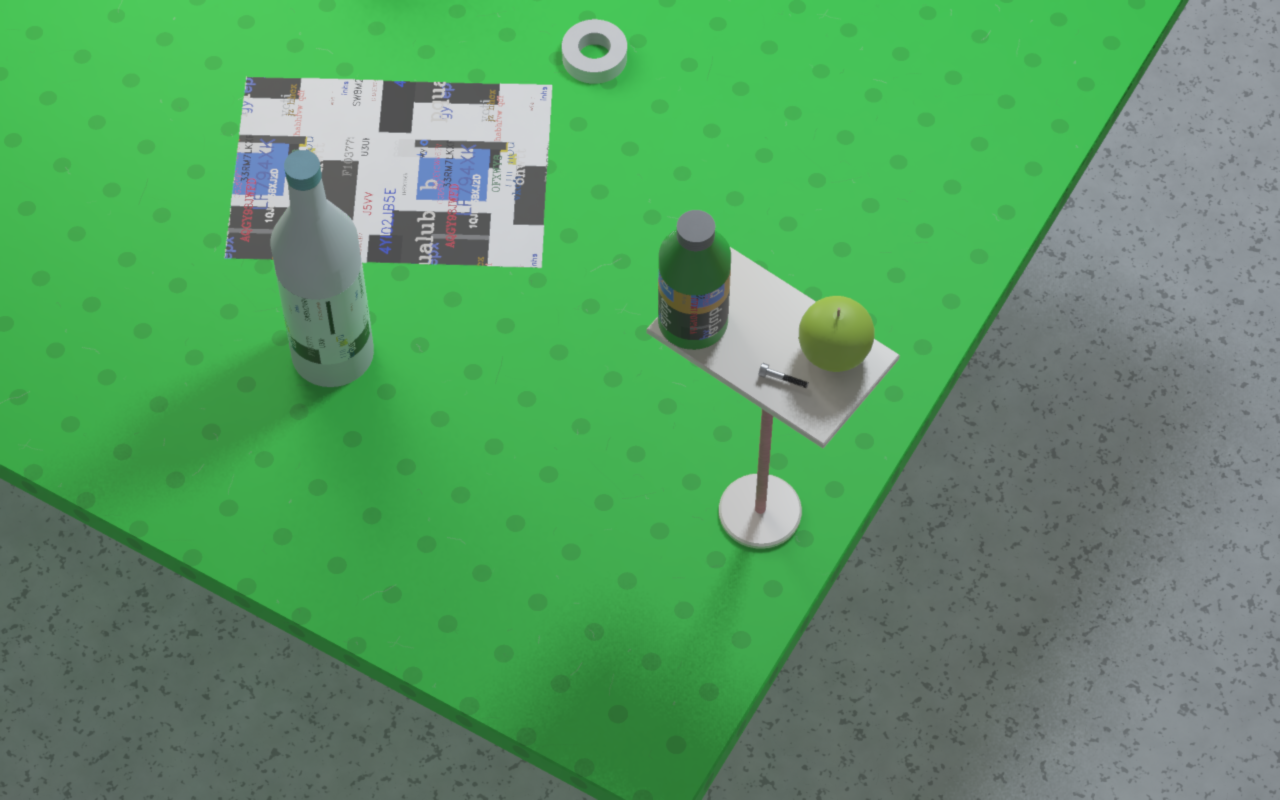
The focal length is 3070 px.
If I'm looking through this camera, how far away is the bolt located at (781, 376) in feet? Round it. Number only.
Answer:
8
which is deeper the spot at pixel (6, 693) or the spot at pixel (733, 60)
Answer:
spot at pixel (6, 693)
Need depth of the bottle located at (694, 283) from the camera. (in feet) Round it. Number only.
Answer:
8
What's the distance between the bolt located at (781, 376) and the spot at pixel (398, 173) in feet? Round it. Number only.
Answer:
2
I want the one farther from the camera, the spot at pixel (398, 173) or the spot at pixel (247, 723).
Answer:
spot at pixel (247, 723)
